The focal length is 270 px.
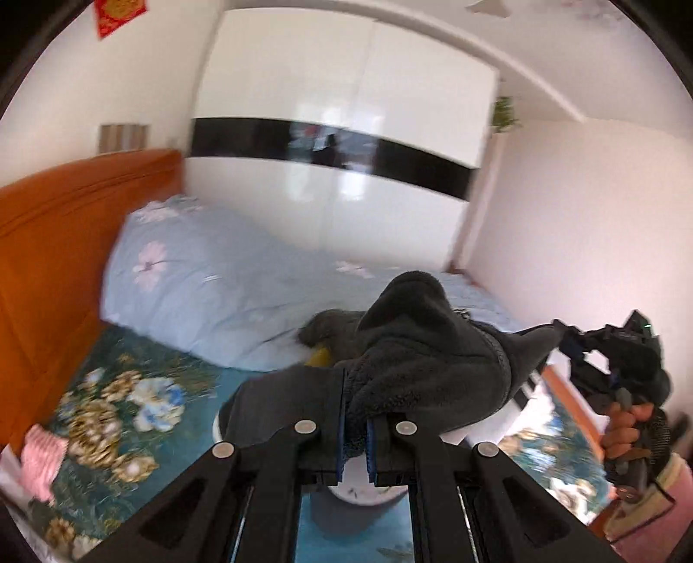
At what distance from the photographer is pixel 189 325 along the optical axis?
0.73 meters

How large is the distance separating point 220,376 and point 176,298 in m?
0.28

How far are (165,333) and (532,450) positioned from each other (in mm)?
1251

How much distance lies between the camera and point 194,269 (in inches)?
31.63

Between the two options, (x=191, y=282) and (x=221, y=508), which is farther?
(x=191, y=282)

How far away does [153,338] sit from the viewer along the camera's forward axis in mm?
683

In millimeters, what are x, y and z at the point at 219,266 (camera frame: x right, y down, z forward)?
(-469, -101, 895)

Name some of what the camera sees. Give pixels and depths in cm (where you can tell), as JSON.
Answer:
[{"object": "orange headboard", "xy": [52, 243]}, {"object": "teal floral sheet", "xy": [121, 403]}, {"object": "dark grey fleece garment", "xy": [416, 360]}, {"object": "white wardrobe", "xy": [338, 130]}, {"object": "pink cloth", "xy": [41, 459]}, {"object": "light blue flowered duvet", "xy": [208, 290], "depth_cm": 80.5}]

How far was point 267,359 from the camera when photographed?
30.60 inches

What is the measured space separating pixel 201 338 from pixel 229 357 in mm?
110

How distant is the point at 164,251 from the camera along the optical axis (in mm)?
735

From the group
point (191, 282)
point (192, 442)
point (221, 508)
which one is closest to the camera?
point (221, 508)

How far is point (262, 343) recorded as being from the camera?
0.80 metres

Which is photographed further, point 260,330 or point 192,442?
point 260,330

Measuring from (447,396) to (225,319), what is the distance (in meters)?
0.82

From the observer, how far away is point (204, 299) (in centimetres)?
78.2

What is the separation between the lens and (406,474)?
0.07 meters

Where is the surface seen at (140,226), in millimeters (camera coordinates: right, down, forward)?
(-720, -236, 700)
